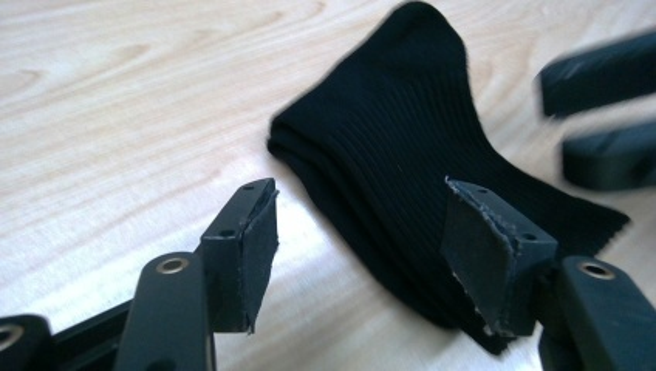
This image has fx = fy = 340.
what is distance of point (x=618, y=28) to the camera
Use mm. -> About 269 mm.
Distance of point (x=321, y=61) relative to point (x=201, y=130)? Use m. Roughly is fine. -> About 0.08 m.
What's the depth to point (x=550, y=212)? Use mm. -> About 137 mm.
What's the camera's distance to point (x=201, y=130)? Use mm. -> About 156 mm.
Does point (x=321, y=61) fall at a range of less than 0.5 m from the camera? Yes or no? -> Yes.
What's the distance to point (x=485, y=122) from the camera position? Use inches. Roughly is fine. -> About 7 in.
